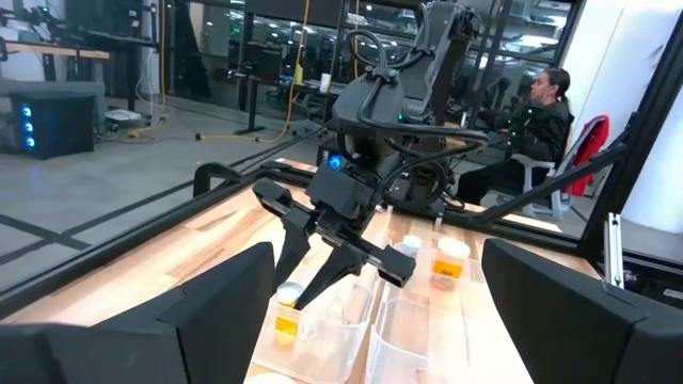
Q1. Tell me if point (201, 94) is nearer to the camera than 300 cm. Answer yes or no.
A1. no

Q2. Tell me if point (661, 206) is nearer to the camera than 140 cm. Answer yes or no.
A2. no

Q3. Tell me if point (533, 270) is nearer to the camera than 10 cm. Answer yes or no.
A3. yes

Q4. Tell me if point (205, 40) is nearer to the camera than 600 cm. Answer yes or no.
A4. yes

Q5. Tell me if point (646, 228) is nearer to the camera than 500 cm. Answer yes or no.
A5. yes

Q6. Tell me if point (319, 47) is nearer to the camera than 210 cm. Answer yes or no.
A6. no

